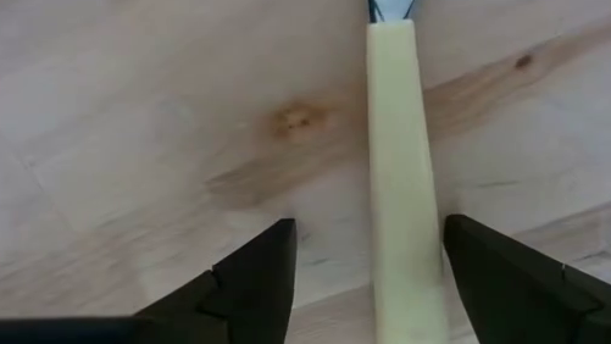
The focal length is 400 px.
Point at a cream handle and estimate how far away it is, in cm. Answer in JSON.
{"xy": [412, 342], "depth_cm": 10.4}
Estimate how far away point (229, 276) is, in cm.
7.1
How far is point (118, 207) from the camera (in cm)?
10.4
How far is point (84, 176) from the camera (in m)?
0.10
